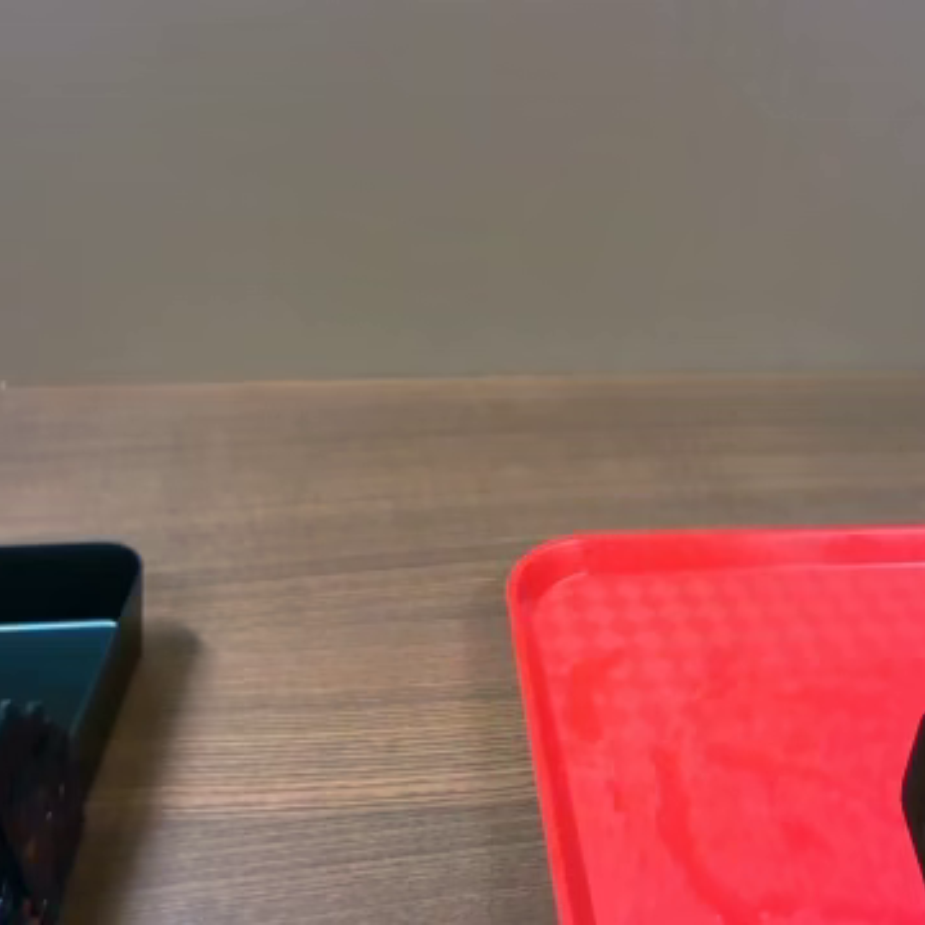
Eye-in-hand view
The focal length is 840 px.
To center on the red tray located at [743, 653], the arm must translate right.
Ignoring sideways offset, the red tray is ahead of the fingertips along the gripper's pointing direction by twenty-two centimetres.
